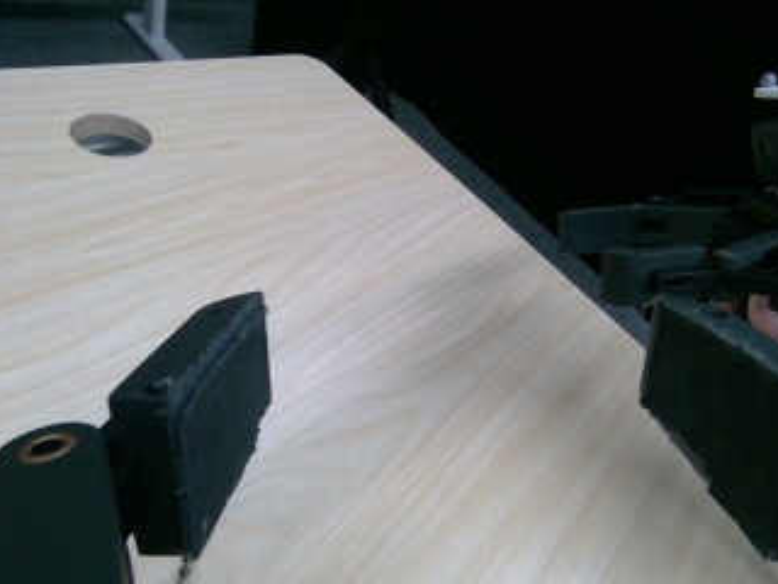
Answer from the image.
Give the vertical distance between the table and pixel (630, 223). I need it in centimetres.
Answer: approximately 12.4 cm
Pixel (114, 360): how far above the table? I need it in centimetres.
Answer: approximately 0.0 cm
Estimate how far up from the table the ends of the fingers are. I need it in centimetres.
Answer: approximately 17.2 cm
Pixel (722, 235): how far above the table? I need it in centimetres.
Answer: approximately 14.8 cm
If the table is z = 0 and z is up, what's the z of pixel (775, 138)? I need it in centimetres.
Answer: approximately 19.4 cm
